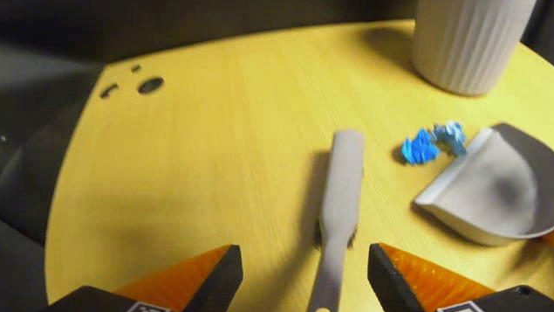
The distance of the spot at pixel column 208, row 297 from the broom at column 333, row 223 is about 14.1 cm.
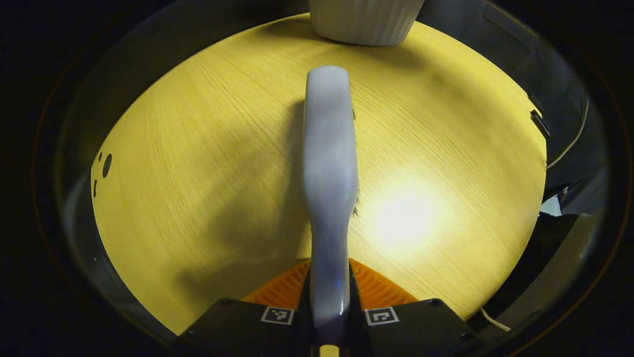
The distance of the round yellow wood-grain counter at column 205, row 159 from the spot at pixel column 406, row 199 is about 21.3 cm.
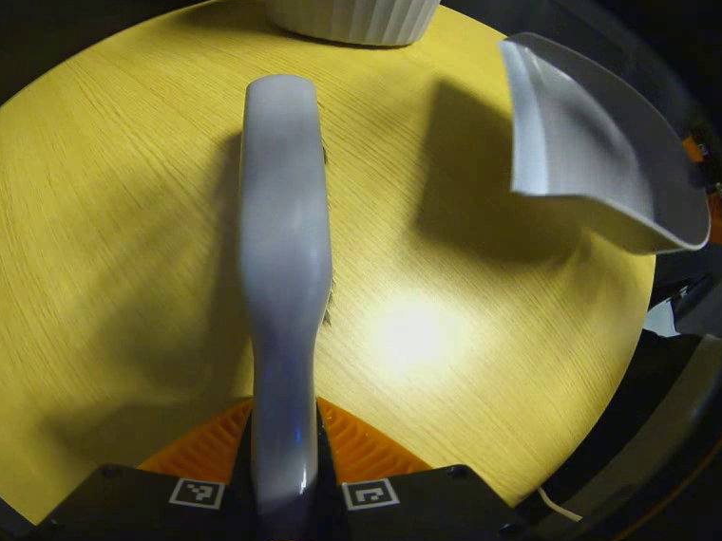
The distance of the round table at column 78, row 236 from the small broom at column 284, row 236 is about 14.8 cm.
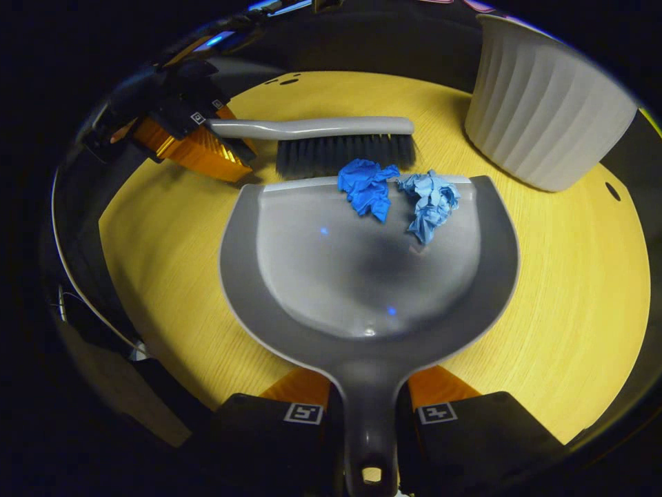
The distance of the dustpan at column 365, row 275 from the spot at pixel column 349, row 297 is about 2.2 cm.
